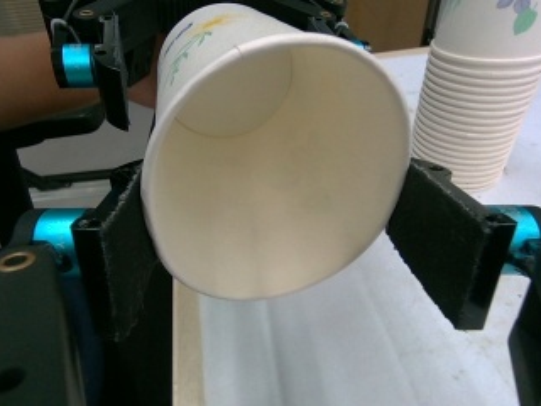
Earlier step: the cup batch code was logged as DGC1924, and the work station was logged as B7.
1. The paper cup located at <278, 159> is how far from the camera? [centimetres]
13.1cm
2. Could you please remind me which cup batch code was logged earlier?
DGC1924
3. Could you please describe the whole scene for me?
A white paper cup with a floral pattern is held between two black gripper fingers, with its open rim facing the camera. To the right, a stack of similar paper cups stands on a white surface. Black mechanical parts with bright blue accents are visible around the edges, and part of a person's arm appears at the upper left.
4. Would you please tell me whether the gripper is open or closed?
Partly open, around a cup
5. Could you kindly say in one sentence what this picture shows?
The picture shows a gripper holding an empty floral paper cup near a stack of similar cups on a white surface.
